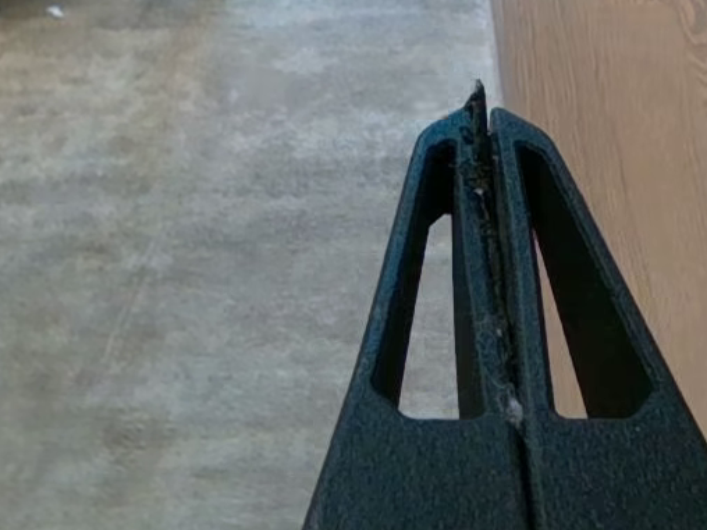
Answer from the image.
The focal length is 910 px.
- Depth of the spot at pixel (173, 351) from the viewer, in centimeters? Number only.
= 103.7
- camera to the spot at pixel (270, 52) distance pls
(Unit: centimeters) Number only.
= 128.1
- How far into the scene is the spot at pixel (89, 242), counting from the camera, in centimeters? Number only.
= 112.4
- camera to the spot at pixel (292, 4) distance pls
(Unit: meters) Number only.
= 1.334
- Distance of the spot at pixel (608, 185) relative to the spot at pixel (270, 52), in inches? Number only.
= 20.2
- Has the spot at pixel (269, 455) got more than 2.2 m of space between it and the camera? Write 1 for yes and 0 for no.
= 0
